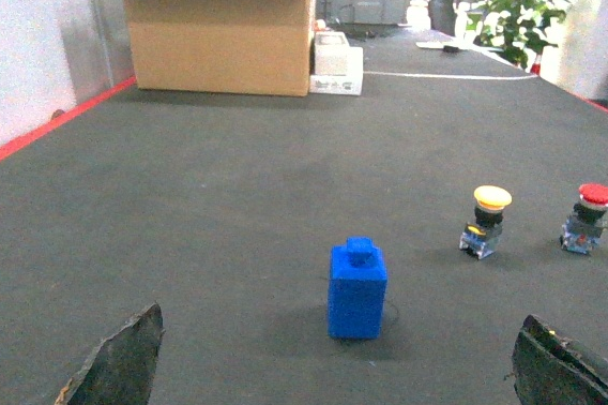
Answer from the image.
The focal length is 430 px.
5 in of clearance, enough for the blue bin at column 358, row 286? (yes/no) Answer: yes
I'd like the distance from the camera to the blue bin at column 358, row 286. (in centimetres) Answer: about 36.2 cm
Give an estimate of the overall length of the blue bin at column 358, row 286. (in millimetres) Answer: about 94 mm
